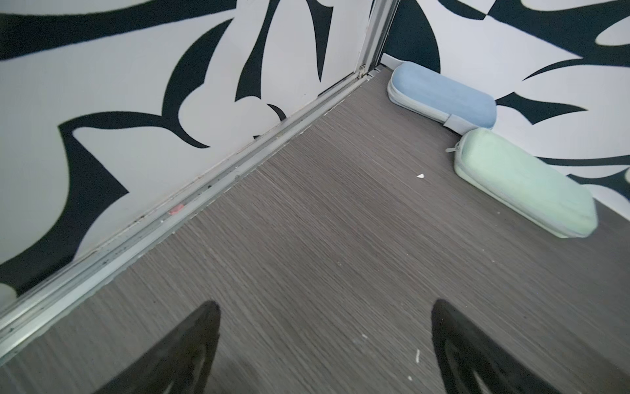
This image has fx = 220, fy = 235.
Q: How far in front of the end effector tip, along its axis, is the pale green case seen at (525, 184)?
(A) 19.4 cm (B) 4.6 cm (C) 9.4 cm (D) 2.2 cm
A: A
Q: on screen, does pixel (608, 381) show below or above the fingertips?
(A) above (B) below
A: B
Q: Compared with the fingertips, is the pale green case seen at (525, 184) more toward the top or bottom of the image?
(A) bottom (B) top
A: B
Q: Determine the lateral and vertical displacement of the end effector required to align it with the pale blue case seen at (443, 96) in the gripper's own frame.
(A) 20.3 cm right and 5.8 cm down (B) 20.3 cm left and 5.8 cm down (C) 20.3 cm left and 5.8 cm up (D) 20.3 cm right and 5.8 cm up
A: D
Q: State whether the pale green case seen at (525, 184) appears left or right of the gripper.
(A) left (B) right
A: B
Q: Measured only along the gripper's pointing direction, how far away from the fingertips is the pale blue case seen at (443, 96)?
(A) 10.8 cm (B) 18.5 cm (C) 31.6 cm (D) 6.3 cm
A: C
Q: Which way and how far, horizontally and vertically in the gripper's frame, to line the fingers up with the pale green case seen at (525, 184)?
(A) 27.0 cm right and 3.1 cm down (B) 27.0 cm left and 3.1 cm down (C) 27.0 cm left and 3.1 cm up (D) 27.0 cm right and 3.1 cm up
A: A
